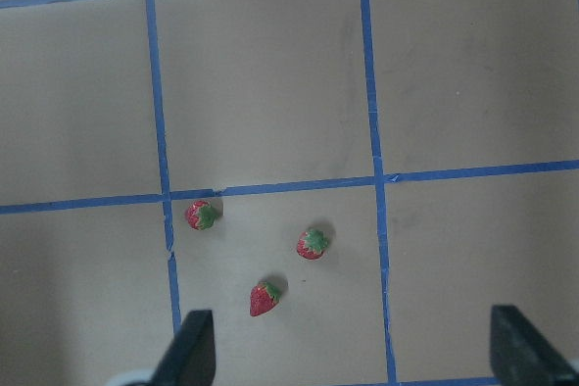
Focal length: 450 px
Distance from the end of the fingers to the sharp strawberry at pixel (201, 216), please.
36.2 cm

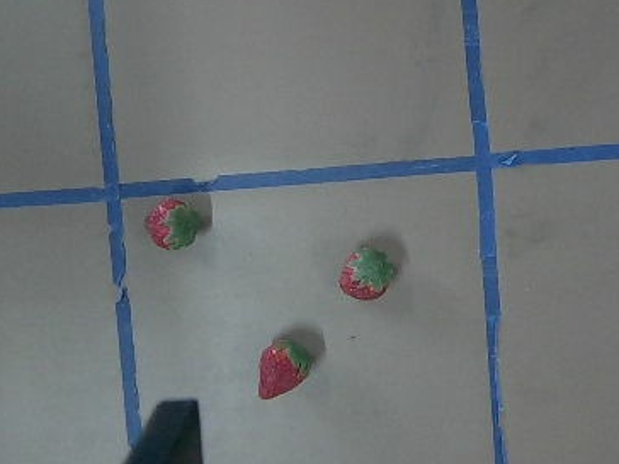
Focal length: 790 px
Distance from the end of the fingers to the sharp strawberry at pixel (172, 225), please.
36.4 cm

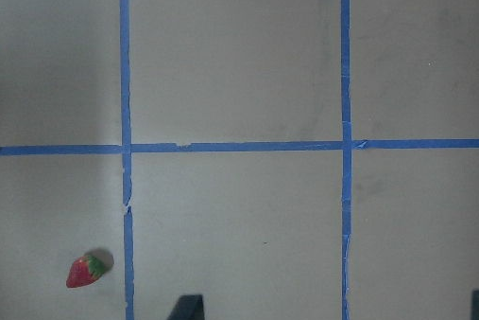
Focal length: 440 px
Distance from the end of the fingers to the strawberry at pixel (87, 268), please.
39.8 cm

